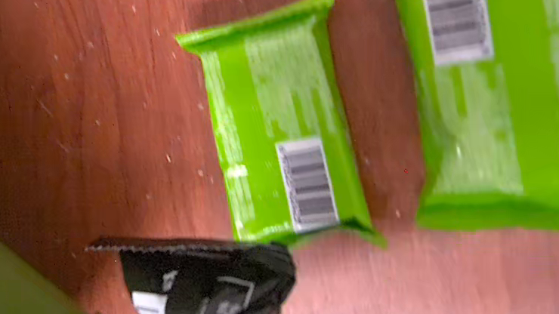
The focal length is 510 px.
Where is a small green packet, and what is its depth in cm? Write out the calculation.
Location: (287, 124)
Edges: (216, 144), (345, 118)
Span in pixels = √((345 - 216)² + (144 - 118)²) = 132 px
True span ≈ 4.1 cm
Distance = focal length · true span / span in pixels = 510 · 4.1 / 132 = 15.8 cm
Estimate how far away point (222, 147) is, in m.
0.161
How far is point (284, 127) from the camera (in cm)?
15.1
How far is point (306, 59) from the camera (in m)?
0.146
